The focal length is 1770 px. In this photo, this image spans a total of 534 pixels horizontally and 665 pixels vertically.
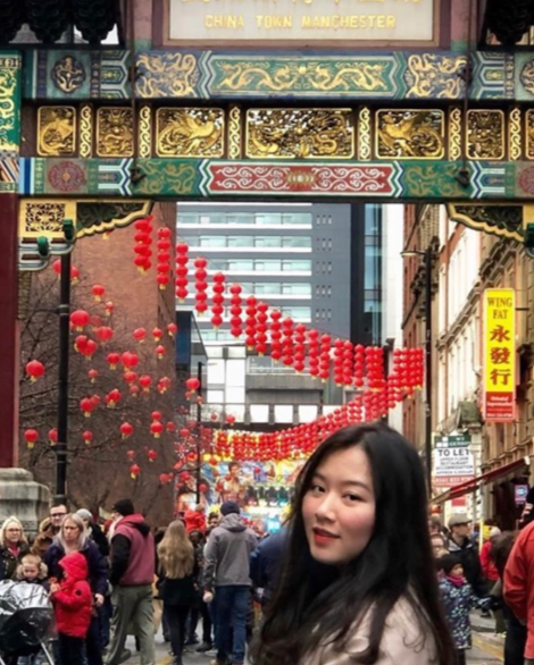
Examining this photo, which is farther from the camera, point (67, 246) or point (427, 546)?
point (67, 246)

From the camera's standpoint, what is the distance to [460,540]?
766 inches

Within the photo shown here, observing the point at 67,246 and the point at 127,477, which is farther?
the point at 127,477

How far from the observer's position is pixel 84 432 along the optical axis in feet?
138

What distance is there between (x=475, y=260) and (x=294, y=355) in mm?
18523

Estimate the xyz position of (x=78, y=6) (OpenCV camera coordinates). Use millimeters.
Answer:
(-2157, -3745, 20401)

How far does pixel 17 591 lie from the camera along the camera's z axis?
14550 millimetres

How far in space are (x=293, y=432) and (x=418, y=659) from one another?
58.5 meters

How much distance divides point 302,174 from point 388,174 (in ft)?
3.15

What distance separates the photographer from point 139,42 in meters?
20.3

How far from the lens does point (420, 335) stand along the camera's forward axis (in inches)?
2953

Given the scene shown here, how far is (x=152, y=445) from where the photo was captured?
172 feet

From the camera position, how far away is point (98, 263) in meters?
67.4

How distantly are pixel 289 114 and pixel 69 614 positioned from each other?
274 inches

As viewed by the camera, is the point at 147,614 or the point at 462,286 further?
the point at 462,286

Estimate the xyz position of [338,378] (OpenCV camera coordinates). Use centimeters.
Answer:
(165, 107, 4123)

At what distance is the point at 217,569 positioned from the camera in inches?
760

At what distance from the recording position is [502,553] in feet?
53.0

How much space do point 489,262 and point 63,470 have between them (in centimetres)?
2653

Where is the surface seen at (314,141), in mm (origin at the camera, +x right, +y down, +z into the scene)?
(534, -2174, 20262)

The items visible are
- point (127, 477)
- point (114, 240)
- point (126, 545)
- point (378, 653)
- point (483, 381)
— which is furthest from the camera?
point (114, 240)

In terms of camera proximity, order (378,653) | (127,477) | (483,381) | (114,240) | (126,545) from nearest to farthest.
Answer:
(378,653) → (126,545) → (483,381) → (127,477) → (114,240)

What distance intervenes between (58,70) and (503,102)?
16.7 feet
